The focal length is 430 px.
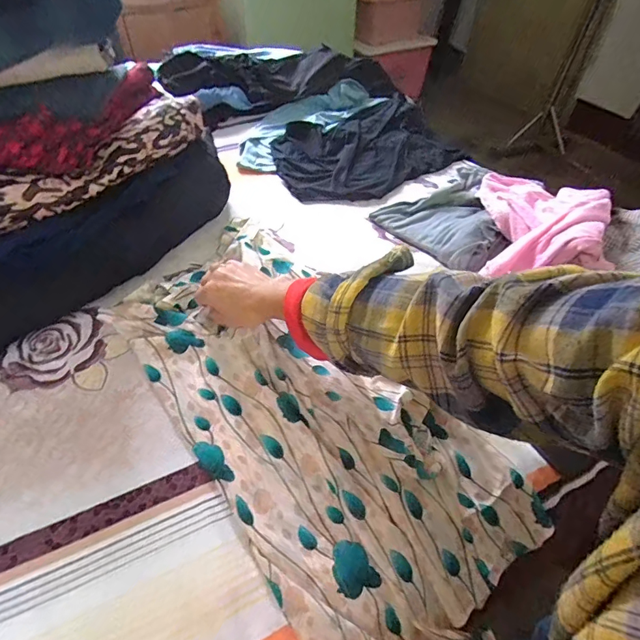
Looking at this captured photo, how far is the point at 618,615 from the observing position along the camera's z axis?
0.713 feet

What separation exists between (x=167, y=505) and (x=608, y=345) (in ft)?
1.32

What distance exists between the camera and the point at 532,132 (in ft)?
8.13

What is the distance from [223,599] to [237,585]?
1.6 cm

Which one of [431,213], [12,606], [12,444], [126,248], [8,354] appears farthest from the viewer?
[431,213]

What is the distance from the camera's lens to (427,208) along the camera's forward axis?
0.76 meters

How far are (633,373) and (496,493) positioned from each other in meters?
0.32

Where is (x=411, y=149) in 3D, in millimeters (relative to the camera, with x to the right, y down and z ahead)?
(208, -387, 969)

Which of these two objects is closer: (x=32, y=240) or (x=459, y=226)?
(x=32, y=240)

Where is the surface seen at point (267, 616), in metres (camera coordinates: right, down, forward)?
(-0.048, 0.270, 0.387)

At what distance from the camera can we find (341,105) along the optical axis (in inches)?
43.60

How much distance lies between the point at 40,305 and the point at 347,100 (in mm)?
878

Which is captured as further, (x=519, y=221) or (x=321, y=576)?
(x=519, y=221)

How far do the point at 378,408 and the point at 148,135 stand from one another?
50.9 cm

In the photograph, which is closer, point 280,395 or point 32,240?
point 280,395

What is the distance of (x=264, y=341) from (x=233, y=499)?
0.18 meters

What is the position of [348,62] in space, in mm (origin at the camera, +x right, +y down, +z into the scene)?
(74, -669, 1106)

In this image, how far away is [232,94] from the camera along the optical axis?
102.7 centimetres

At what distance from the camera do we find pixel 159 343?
53.1cm

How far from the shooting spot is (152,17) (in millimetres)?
1813

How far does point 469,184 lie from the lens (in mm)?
857

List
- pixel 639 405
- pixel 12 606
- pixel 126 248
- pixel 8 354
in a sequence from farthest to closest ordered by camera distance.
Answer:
pixel 126 248 > pixel 8 354 > pixel 12 606 > pixel 639 405

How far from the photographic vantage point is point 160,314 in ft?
1.84
